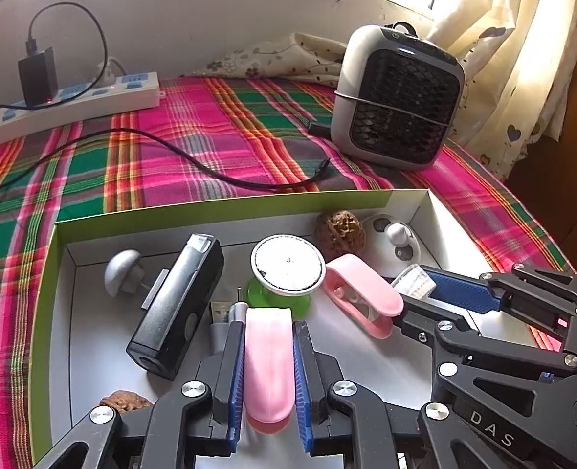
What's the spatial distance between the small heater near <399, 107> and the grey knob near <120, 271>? 24.8 centimetres
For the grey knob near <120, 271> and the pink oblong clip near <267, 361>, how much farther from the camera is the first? 2.2 centimetres
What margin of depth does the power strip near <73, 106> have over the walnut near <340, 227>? 8.2 centimetres
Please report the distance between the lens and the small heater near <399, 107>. 23.9 centimetres
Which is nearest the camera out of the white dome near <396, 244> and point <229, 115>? the white dome near <396, 244>
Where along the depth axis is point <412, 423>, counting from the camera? 6.5 centimetres
